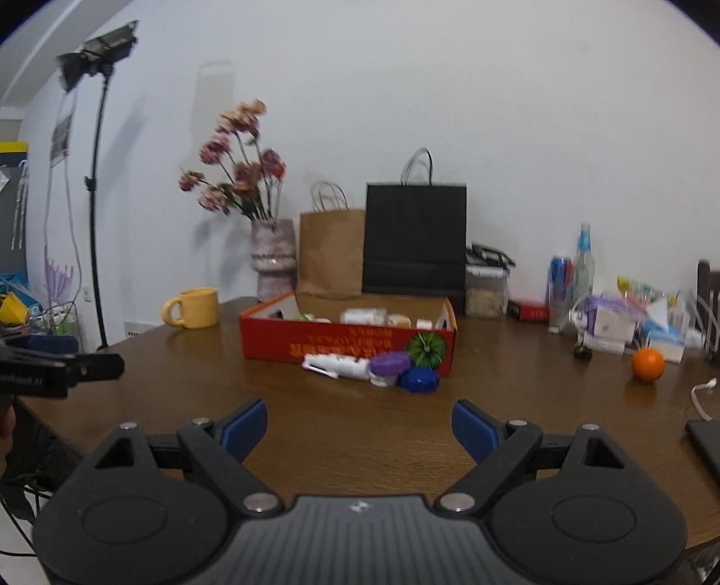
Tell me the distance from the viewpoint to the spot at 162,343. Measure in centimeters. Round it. Maybe 59 cm.
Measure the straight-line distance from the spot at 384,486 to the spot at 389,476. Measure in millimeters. They're about 13 mm apart.
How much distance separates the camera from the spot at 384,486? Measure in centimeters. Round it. The spot at 384,486 sits about 25 cm away.
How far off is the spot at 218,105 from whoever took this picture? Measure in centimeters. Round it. 93 cm or so.
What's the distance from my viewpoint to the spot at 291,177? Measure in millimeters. It's 936 mm away.
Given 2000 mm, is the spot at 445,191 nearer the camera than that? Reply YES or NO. YES
